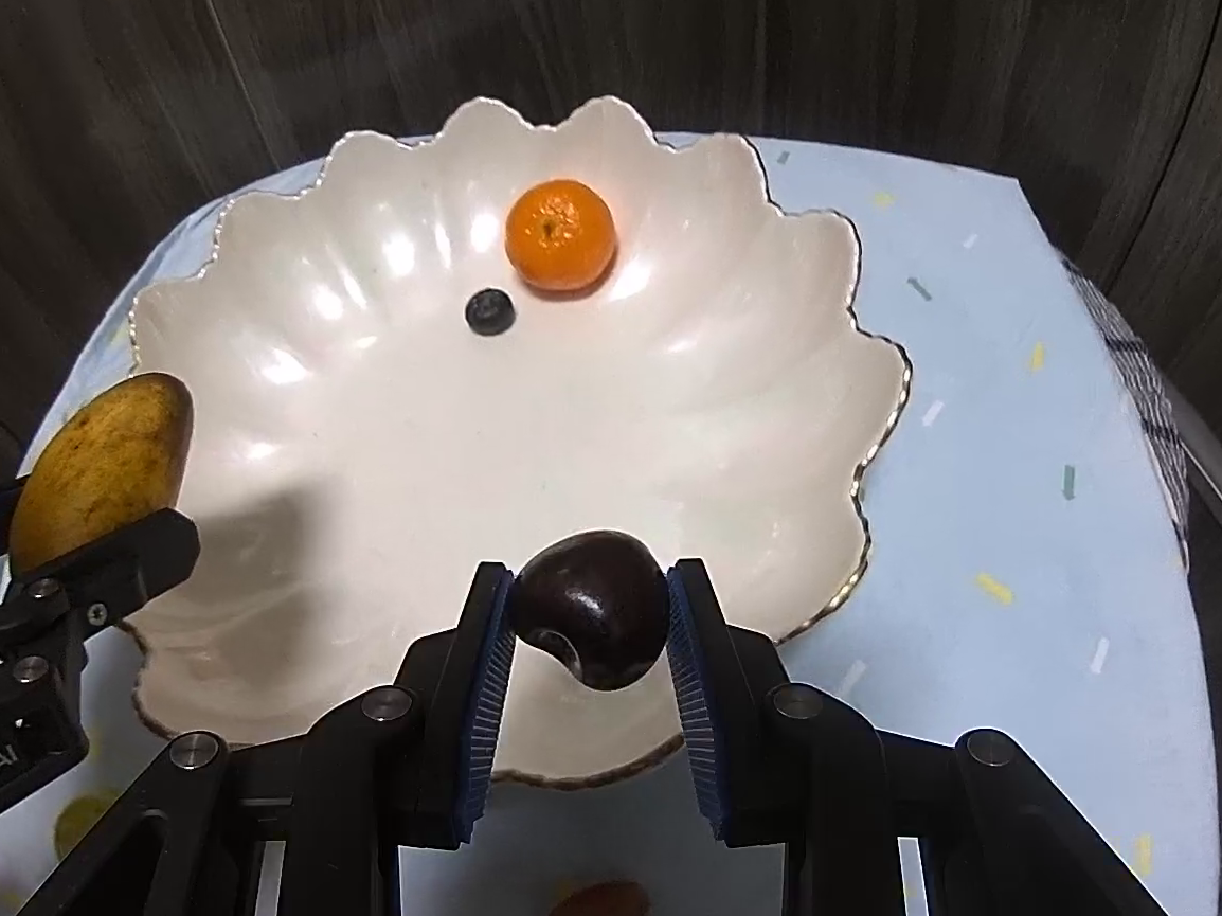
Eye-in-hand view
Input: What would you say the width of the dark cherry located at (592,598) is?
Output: about 1.1 in
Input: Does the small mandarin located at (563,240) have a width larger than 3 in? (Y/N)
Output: N
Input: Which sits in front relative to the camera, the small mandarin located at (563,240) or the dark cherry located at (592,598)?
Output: the dark cherry
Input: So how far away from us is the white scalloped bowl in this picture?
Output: about 9.4 in
